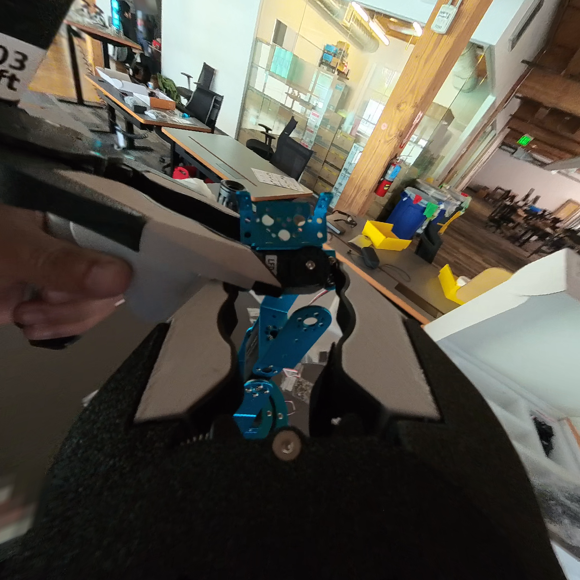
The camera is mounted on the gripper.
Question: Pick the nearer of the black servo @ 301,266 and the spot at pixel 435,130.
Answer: The black servo @ 301,266 sits closer.

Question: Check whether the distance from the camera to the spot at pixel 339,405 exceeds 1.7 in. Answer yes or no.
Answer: Yes.

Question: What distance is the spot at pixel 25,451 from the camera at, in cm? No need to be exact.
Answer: Its depth is about 26 cm.

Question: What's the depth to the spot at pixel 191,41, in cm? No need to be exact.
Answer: 498 cm or so.

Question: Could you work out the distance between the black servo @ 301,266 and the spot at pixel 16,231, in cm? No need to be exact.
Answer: It's about 12 cm.

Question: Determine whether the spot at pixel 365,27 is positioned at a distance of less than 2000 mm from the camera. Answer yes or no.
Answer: No.

